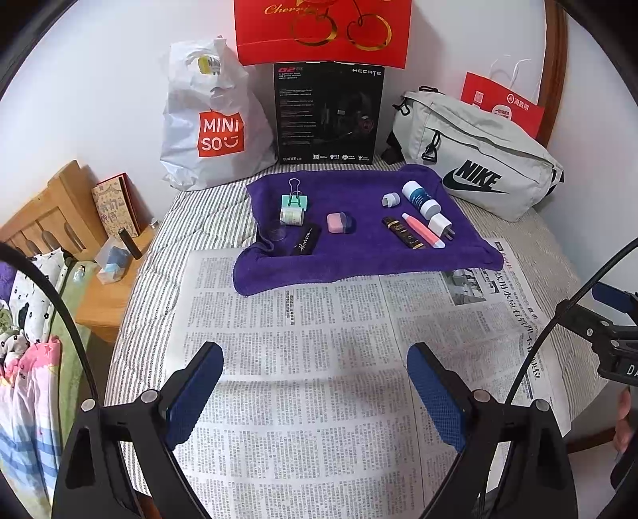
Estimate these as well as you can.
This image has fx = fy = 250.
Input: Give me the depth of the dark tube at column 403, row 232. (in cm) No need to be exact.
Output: roughly 35 centimeters
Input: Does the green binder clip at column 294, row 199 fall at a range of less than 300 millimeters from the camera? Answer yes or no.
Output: no
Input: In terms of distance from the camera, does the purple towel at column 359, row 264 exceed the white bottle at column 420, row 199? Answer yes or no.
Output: no
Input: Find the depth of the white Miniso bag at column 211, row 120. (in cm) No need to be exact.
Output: roughly 33 centimeters
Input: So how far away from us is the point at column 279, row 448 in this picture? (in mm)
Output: roughly 189 millimeters
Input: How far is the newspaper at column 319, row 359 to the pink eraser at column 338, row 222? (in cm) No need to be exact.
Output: roughly 20 centimeters
